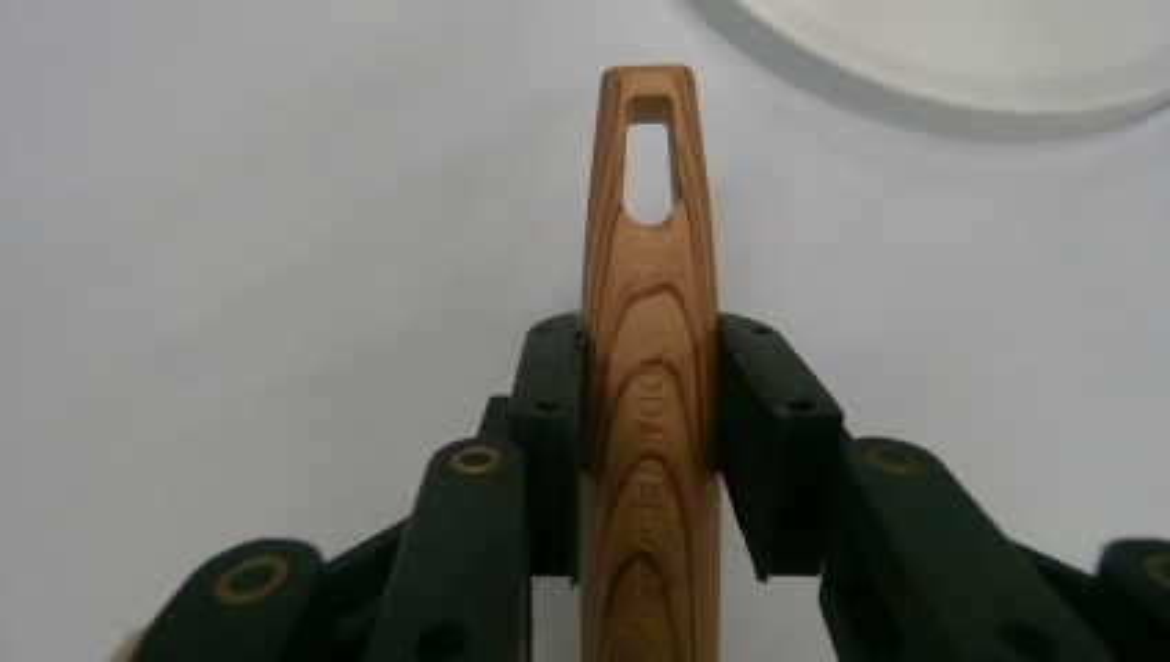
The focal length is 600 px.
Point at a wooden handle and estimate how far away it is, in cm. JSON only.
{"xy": [649, 277], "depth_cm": 9.5}
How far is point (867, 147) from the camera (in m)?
0.163
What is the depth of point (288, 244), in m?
0.149
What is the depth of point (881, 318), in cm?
15.0
